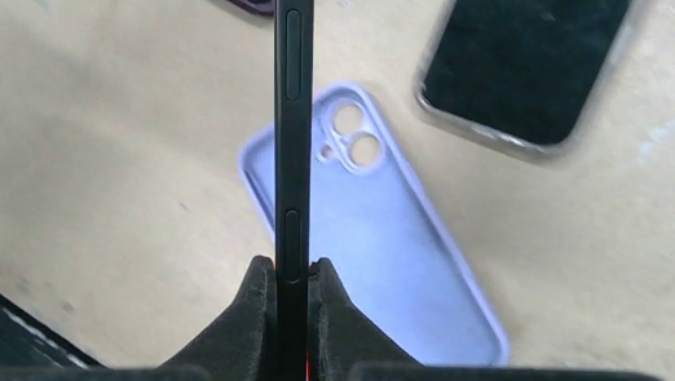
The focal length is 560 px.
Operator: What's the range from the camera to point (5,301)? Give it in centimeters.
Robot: 33.7 cm
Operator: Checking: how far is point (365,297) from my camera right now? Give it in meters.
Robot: 0.274 m
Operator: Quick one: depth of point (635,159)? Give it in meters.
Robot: 0.246 m
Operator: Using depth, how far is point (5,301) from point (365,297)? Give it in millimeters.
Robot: 232 mm
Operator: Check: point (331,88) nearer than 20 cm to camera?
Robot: no
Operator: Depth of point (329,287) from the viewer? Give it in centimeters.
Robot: 11.7 cm
